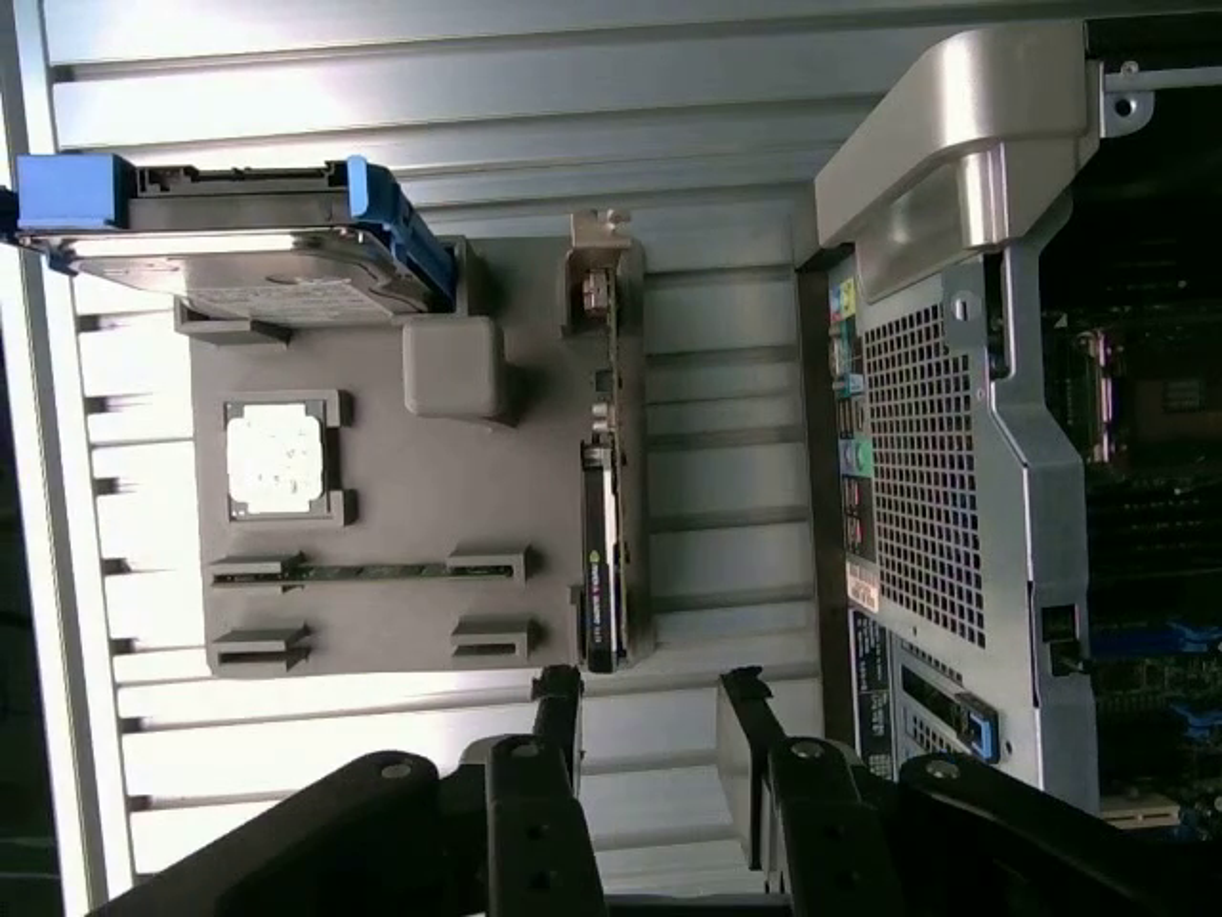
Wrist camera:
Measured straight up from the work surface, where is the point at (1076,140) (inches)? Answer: 6.5 inches
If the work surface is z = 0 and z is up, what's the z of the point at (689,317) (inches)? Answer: 0.0 inches
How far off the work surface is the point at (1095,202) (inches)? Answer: 1.0 inches
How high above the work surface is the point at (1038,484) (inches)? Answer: 6.6 inches
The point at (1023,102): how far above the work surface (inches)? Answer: 6.6 inches
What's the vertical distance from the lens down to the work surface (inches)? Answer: 14.6 inches
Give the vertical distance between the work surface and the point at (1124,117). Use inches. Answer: 6.4 inches
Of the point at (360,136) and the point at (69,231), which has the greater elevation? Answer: the point at (69,231)
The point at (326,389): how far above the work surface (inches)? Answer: 0.7 inches
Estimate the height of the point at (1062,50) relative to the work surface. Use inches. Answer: 6.7 inches
